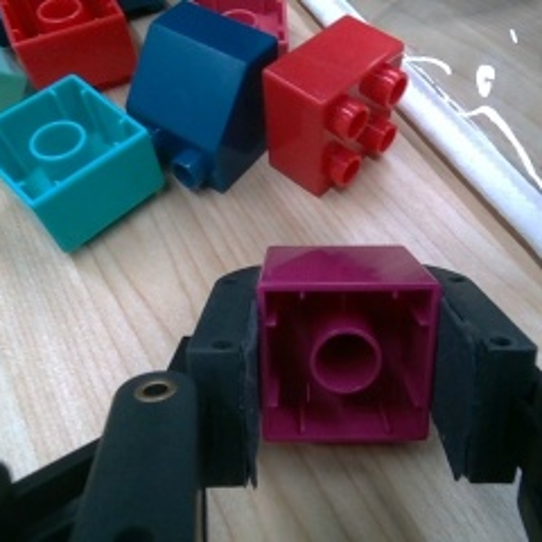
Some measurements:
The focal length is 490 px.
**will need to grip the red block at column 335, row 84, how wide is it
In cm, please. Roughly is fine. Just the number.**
4

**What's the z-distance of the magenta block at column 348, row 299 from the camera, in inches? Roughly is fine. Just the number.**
3

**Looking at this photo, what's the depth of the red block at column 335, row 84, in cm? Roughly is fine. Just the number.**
11

